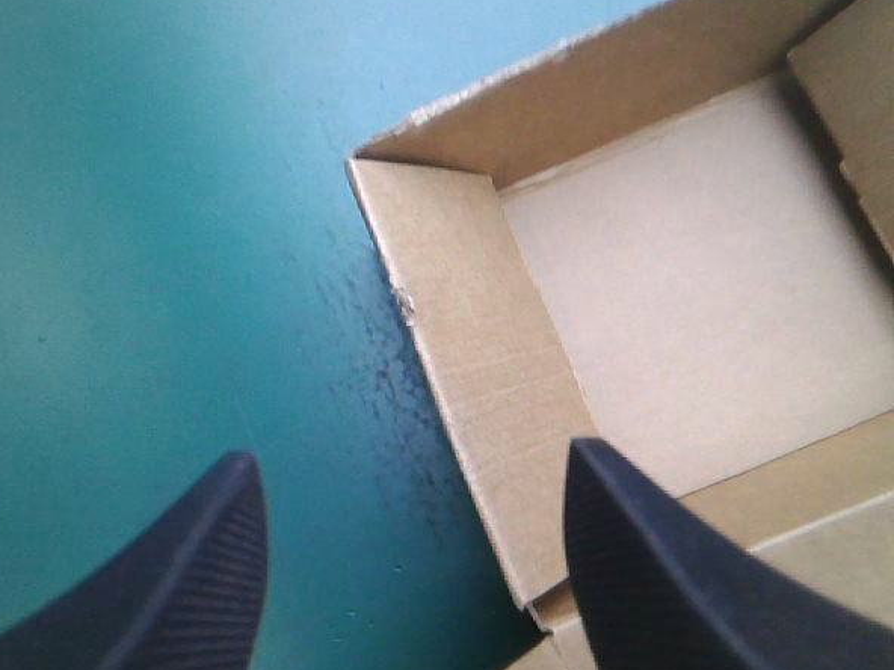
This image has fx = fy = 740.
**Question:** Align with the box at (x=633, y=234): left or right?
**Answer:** Right.

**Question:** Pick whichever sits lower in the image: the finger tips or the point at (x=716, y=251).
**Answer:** The finger tips.

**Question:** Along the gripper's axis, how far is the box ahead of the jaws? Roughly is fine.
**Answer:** Approximately 11 inches.

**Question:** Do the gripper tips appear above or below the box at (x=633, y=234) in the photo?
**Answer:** Below.

